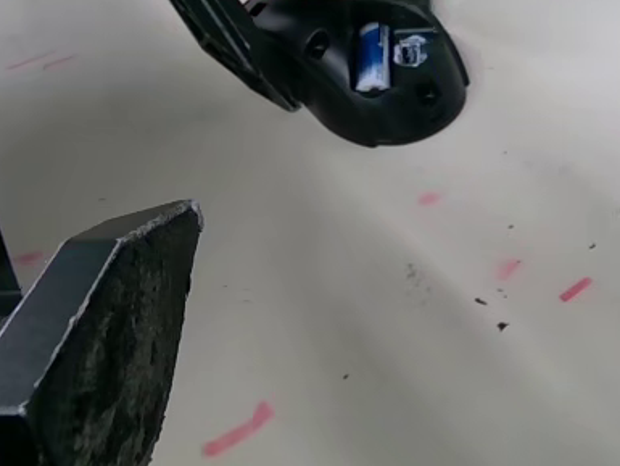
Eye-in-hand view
Q: With pixel <92, 450> as zero, what's the depth of pixel <121, 115>?
A. 10.0 centimetres
B. 18.4 centimetres
A: B. 18.4 centimetres
Q: Find which of pixel <110, 431> and pixel <330, 361> lies farther from the camera.
A. pixel <110, 431>
B. pixel <330, 361>
A: B. pixel <330, 361>
Q: What depth would a depth sensor at the camera report for pixel <311, 439>?
A. 16.1 centimetres
B. 7.5 centimetres
C. 34.4 centimetres
A: A. 16.1 centimetres
Q: How much distance separates the camera from pixel <358, 54>?
A. 11.1 centimetres
B. 5.5 centimetres
C. 22.0 centimetres
D. 2.8 centimetres
A: C. 22.0 centimetres
